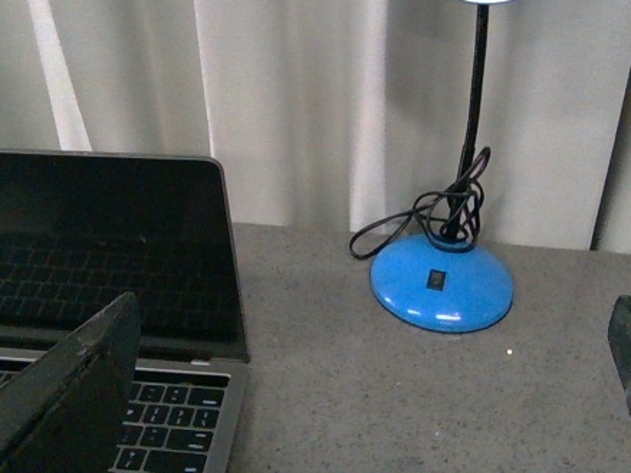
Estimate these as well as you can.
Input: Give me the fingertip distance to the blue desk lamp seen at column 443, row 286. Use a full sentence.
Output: Measured at the fingertips, my distance to the blue desk lamp seen at column 443, row 286 is 443 millimeters.
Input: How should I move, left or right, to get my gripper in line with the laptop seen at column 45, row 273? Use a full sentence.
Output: From the hand's current position, the laptop seen at column 45, row 273 is to the left.
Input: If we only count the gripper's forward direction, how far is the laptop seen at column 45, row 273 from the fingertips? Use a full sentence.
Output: The remaining forward travel before the fingers are even with the laptop seen at column 45, row 273 is 251 millimeters.
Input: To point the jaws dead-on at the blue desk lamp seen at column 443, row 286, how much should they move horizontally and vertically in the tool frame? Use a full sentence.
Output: Aligning the claw with the blue desk lamp seen at column 443, row 286 in gripper coordinates takes 106 millimeters to the right and 276 millimeters down.
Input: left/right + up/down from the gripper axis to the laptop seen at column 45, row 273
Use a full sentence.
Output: To line the gripper up with the laptop seen at column 45, row 273 in its own frame, it should move 208 millimeters to the left and 198 millimeters down.
